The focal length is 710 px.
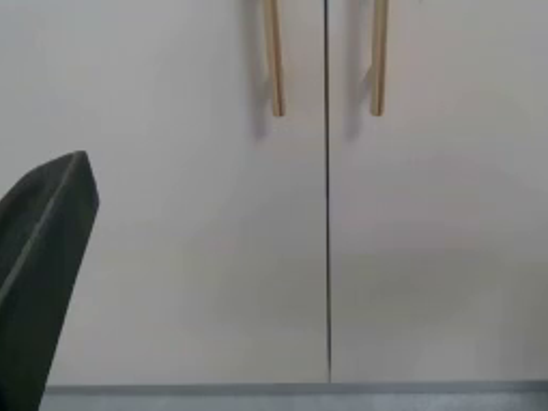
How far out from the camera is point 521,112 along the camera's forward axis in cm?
60.1

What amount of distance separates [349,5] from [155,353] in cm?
54.6

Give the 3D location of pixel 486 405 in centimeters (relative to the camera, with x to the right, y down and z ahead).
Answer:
(32.0, 30.1, 103.7)

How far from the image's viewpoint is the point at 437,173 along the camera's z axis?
2.152ft

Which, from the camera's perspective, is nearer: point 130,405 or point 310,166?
point 310,166

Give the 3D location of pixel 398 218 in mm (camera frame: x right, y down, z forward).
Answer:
(127, 13, 705)

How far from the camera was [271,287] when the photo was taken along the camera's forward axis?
31.14 inches

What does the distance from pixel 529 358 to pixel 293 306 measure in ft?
1.07

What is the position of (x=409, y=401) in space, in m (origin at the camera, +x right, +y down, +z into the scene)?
(0.206, 0.297, 1.054)

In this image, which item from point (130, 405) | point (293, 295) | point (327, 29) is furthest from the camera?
point (130, 405)

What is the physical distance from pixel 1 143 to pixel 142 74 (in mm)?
162

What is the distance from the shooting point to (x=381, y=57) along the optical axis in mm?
532

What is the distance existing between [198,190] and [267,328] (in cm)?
24.4

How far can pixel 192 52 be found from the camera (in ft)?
1.87

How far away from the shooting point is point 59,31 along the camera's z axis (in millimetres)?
559

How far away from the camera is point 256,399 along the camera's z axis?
42.51 inches

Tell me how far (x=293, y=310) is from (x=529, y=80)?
388mm

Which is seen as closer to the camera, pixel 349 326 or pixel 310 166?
pixel 310 166

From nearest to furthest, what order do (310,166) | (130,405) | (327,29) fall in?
1. (327,29)
2. (310,166)
3. (130,405)

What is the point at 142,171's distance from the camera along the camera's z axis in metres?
0.67

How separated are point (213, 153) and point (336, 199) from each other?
129mm

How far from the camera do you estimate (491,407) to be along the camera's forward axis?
3.391 ft

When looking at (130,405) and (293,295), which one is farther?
(130,405)
